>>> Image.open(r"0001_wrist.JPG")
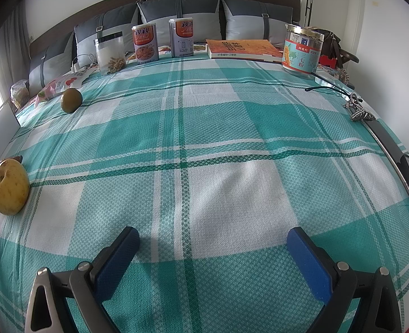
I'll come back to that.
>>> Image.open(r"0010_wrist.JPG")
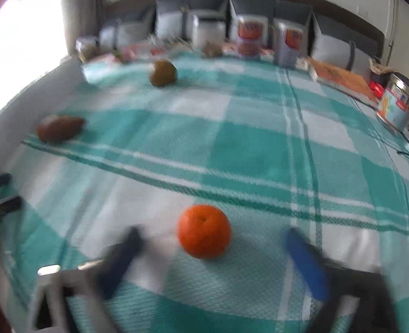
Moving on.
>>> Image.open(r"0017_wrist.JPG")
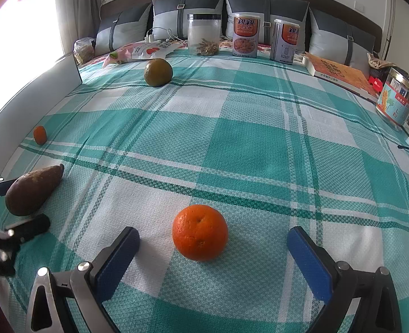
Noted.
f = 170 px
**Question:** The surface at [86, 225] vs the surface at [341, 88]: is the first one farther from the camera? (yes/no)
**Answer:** no

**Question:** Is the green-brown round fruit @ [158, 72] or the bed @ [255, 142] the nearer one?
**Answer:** the bed

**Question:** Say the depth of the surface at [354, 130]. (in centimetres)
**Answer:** about 17.9 cm

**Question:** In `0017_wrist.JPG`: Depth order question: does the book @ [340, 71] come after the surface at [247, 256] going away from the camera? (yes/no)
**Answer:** yes

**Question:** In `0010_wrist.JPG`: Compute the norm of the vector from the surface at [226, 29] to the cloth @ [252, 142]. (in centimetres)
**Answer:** about 122.0 cm

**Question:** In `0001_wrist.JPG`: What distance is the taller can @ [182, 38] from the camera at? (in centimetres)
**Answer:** about 37.1 cm

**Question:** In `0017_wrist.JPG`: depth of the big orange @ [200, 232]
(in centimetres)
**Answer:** about 8.7 cm

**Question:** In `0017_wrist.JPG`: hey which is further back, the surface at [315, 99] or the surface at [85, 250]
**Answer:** the surface at [315, 99]

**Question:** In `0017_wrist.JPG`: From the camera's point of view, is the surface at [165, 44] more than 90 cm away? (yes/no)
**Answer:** no

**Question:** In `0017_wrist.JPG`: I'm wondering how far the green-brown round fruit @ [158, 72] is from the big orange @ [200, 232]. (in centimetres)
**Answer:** about 24.7 cm

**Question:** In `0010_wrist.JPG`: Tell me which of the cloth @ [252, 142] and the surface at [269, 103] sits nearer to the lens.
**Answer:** the cloth @ [252, 142]

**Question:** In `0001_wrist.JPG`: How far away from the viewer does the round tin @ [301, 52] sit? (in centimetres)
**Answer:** about 28.3 cm

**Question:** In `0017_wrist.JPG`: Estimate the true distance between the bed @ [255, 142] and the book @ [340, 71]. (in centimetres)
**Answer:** about 41.7 cm

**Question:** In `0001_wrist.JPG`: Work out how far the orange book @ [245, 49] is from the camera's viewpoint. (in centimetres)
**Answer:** about 39.0 cm

